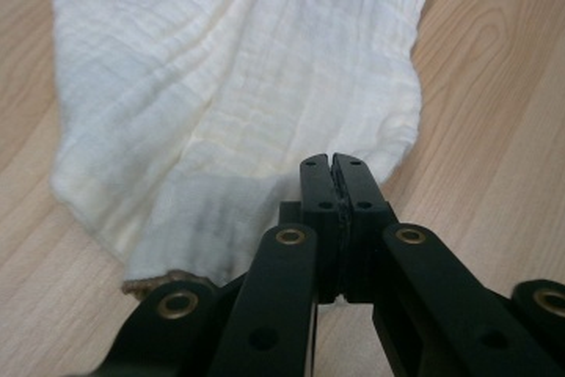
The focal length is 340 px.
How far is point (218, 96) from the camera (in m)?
0.14
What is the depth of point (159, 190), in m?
0.11
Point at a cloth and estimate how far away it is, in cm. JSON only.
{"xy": [233, 102], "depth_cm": 14.1}
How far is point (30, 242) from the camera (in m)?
0.12
